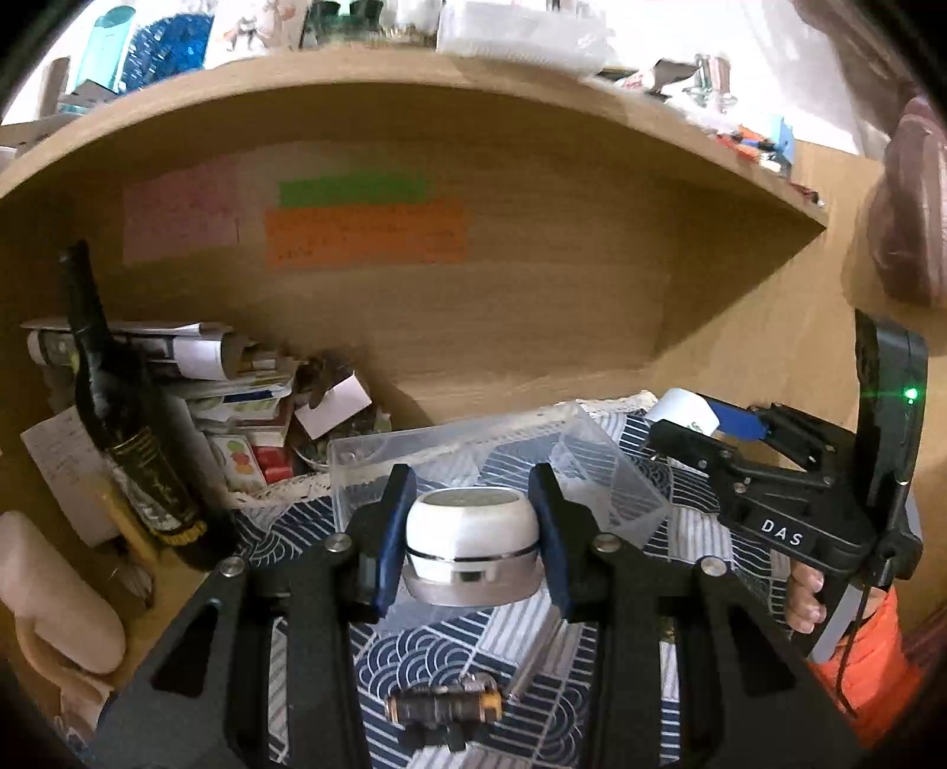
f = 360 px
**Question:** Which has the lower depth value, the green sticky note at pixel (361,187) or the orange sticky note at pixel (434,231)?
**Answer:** the green sticky note

